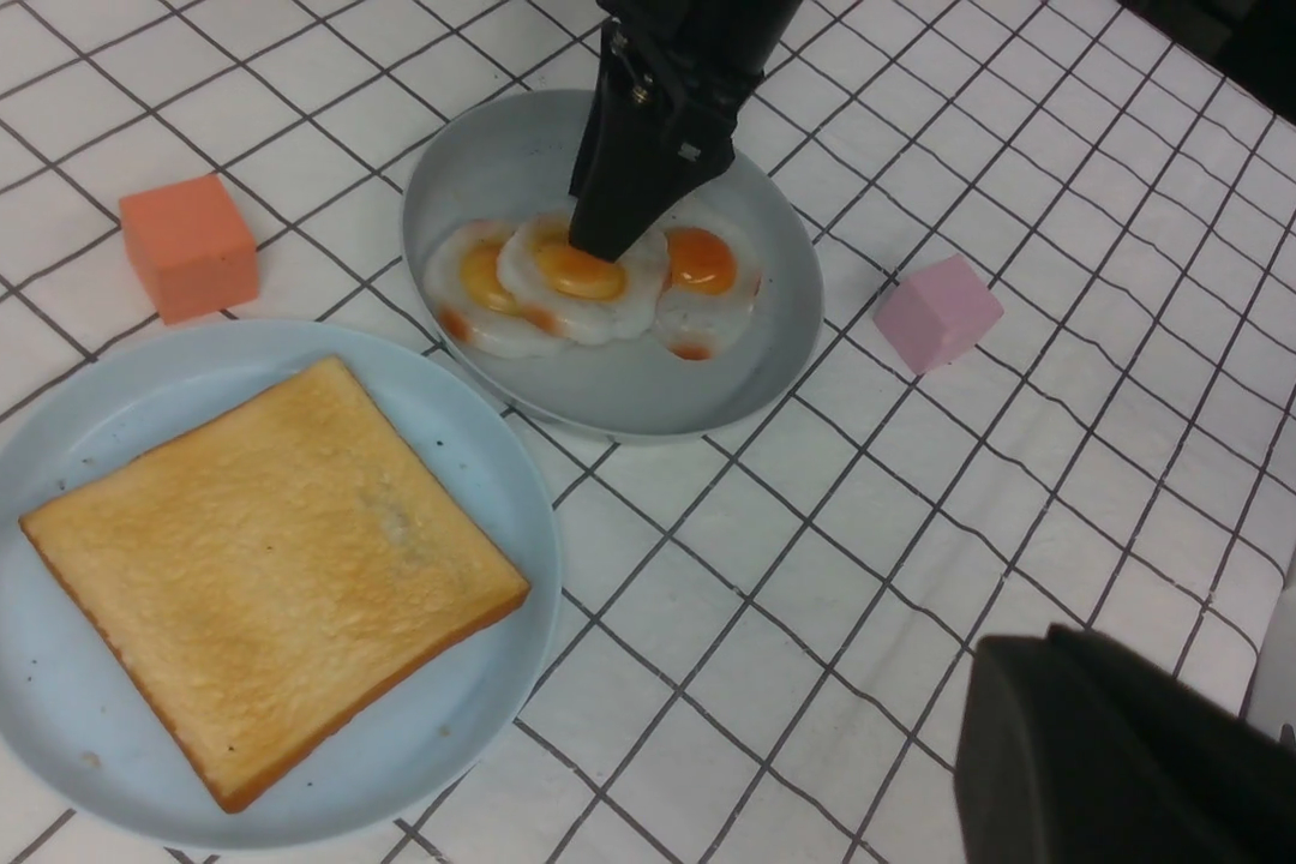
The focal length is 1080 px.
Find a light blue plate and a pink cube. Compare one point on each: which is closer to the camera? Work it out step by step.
Light blue plate: pixel (27, 672), depth: about 33.7 cm
Pink cube: pixel (937, 311), depth: about 48.4 cm
Depths: 33.7 < 48.4
Answer: light blue plate
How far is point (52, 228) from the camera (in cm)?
42.2
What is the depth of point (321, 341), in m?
0.409
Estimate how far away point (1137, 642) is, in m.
0.462
